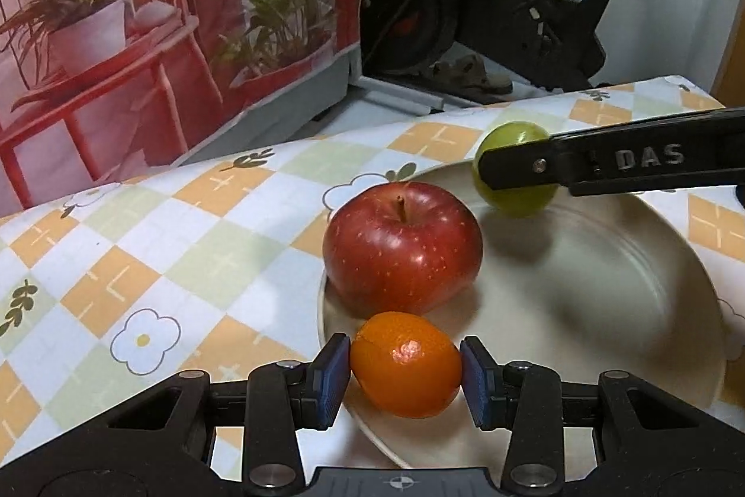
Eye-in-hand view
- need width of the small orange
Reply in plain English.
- The small orange measures 40 mm across.
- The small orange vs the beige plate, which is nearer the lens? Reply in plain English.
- Of the small orange and the beige plate, the camera is closer to the small orange.
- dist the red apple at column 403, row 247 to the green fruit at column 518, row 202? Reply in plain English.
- The segment joining the red apple at column 403, row 247 and the green fruit at column 518, row 202 has a length of 69 mm.
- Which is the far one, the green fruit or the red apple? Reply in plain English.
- Ranking the green fruit and the red apple by depth, the farther comes out as the green fruit.
